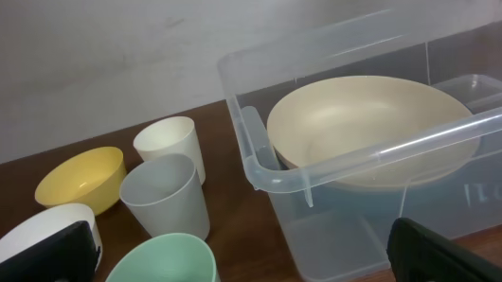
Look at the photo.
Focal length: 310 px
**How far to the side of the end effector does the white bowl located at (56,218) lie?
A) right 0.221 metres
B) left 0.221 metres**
B

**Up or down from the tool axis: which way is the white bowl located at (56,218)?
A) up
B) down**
B

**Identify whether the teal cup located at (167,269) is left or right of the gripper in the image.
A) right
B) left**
B

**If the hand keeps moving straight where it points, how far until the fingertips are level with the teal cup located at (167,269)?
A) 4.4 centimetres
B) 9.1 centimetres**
B

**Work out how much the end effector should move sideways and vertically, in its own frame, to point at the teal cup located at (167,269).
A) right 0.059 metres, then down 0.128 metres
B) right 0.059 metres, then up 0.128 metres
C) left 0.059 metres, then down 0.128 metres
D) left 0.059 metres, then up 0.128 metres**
C

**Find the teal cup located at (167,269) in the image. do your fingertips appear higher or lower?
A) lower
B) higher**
B

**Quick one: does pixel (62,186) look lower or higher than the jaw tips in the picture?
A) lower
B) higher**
B

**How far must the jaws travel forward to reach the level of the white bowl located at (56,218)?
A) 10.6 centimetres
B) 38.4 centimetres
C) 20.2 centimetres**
C

